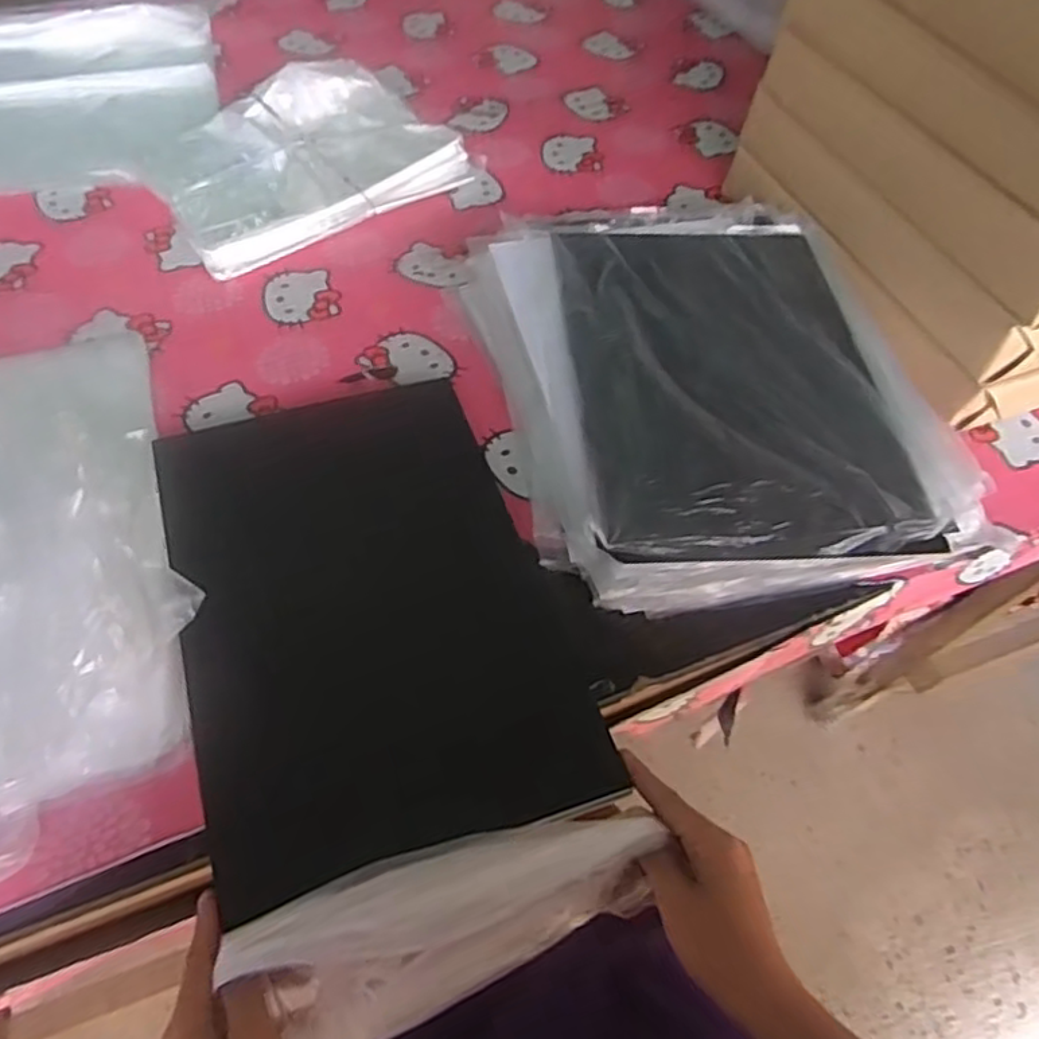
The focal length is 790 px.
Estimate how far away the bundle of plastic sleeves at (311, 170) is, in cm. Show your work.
Opposite edges: (185, 242), (457, 132)
Real size ≈ 32.1 cm
Size in pixels = √((457 - 185)² + (242 - 132)²) = 293 px
Distance from the camera = focal length × real size / size in pixels = 790 × 32.1 / 293 = 86.5 cm
